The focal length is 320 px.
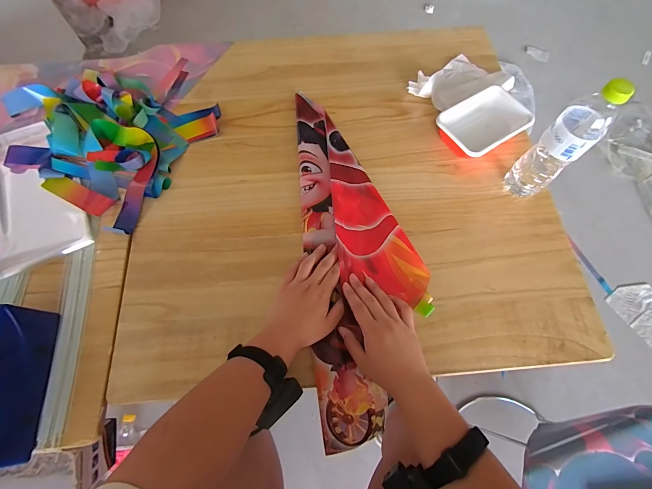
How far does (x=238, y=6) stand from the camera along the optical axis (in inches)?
62.87

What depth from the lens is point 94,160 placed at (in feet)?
2.03

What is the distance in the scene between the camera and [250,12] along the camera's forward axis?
159.1 centimetres

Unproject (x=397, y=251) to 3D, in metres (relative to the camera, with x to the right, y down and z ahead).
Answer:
(0.123, 0.012, 0.557)

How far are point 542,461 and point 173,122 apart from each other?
92.0cm

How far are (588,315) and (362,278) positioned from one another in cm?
38.4

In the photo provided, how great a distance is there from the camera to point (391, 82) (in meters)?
0.72

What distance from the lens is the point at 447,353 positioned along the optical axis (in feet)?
1.69

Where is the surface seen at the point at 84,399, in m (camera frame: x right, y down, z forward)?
(-0.377, 0.242, 0.507)

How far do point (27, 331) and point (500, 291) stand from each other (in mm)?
747

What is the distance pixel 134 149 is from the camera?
622 mm

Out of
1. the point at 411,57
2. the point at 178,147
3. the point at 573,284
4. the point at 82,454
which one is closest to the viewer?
the point at 82,454

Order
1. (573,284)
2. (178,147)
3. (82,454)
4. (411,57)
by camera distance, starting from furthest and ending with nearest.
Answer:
1. (411,57)
2. (178,147)
3. (573,284)
4. (82,454)

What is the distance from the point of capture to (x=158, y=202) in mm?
604

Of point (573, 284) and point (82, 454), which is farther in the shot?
point (573, 284)

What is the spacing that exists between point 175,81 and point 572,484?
1.06 m

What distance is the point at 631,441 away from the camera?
1.828ft

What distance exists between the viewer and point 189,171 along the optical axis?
623mm

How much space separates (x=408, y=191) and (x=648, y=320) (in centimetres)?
99.3

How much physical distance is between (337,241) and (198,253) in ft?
0.81

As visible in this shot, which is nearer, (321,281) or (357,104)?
(321,281)

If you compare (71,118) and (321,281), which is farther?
(71,118)

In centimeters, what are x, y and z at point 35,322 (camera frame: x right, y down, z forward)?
(-44.8, 12.1, 50.1)
